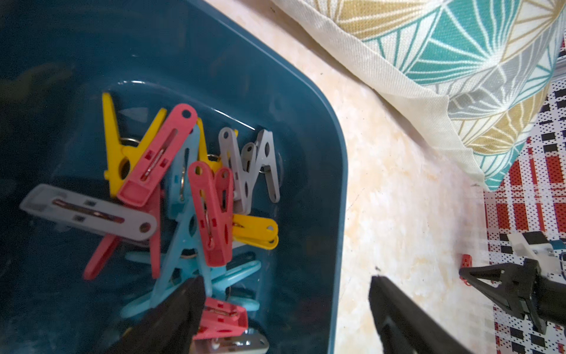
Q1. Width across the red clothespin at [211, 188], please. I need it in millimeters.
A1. Maybe 21 mm.

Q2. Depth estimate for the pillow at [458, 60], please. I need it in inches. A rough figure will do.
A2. Somewhere near 6 in.

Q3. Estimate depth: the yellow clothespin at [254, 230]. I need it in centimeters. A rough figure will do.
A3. Around 12 cm.

